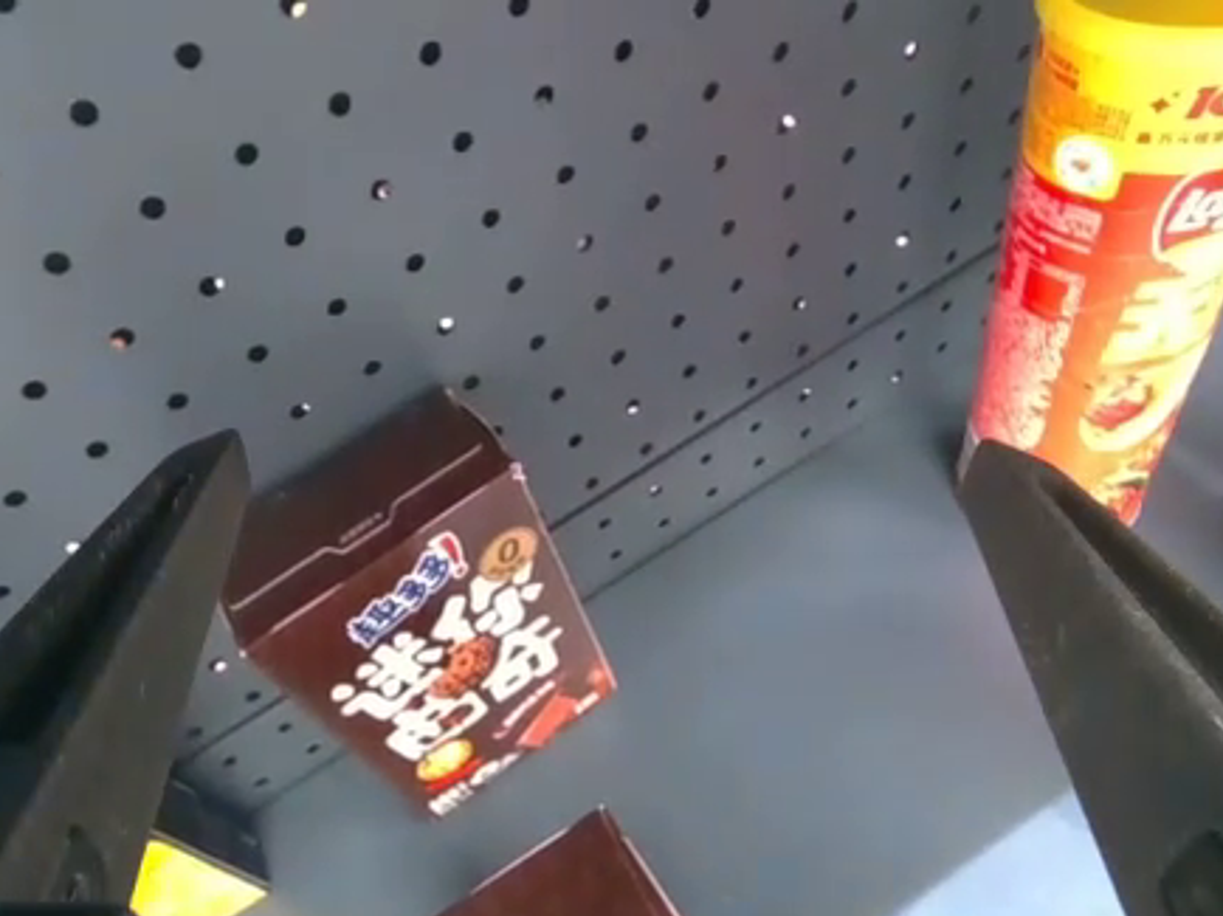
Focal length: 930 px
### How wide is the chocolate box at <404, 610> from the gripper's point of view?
~8.9 cm.

